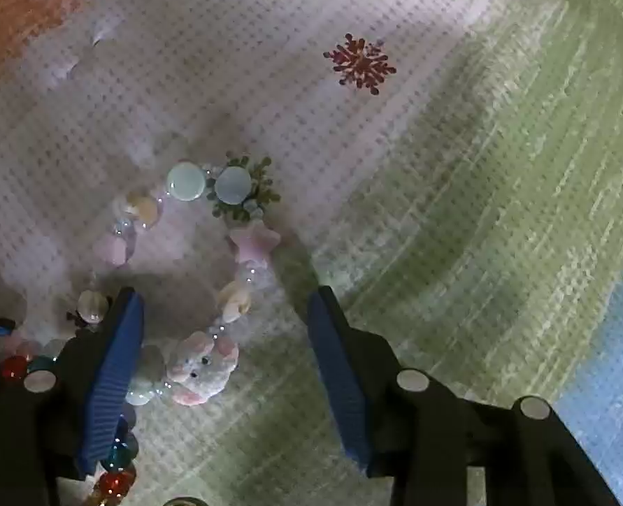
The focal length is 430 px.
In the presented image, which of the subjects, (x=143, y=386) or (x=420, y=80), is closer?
(x=143, y=386)

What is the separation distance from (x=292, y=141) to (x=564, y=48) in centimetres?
13.3

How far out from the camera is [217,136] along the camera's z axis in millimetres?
118

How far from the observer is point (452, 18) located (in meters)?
0.138

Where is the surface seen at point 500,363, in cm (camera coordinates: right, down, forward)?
(6.2, 3.7, 12.7)

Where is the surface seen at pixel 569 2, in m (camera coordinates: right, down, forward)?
(0.133, -0.111, 0.155)

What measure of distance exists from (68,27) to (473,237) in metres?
0.149

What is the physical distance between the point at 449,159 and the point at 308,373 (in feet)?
0.254

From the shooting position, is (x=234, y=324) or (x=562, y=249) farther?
(x=562, y=249)

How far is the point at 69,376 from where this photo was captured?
0.075 metres

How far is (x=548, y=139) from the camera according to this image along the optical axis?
0.140 meters

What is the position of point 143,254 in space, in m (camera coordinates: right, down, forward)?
(-0.045, 0.001, 0.111)

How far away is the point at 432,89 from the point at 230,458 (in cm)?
12.9

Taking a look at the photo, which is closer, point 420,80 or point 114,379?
point 114,379

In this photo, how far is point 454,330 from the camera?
125 mm

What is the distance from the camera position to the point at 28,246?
10.3 centimetres

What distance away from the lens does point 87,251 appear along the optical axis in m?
0.107

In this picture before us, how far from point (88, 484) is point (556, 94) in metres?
0.212

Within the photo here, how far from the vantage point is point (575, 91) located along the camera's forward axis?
14.6 cm

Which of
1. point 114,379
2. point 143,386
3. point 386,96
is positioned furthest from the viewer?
point 386,96

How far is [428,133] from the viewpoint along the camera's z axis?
0.427 ft

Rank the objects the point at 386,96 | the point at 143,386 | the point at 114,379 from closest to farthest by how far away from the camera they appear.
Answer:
the point at 114,379, the point at 143,386, the point at 386,96

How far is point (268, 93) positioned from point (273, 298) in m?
0.060
